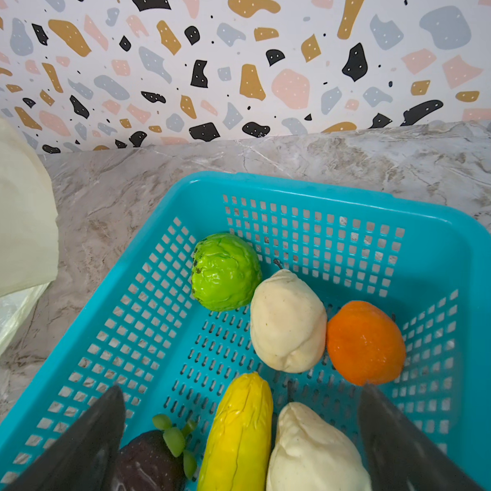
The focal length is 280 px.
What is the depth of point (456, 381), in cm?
14.6
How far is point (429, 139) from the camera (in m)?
0.371
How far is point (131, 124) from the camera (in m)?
0.542
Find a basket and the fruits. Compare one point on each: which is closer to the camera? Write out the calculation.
Basket: pixel (453, 235), depth ~ 18.6 cm
Fruits: pixel (287, 322), depth ~ 21.4 cm
Comparison: 18.6 < 21.4
Closer: basket
